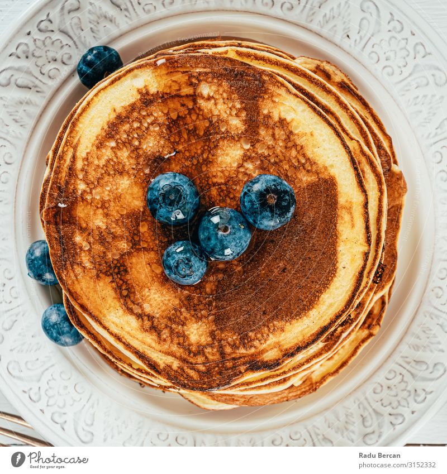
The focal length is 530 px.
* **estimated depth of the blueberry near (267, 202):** 15.1 cm
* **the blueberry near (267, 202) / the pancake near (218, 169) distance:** 2.5 cm
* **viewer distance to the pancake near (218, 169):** 16.8 cm
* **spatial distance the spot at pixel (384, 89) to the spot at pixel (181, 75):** 8.4 cm
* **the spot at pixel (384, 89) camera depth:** 20.3 cm
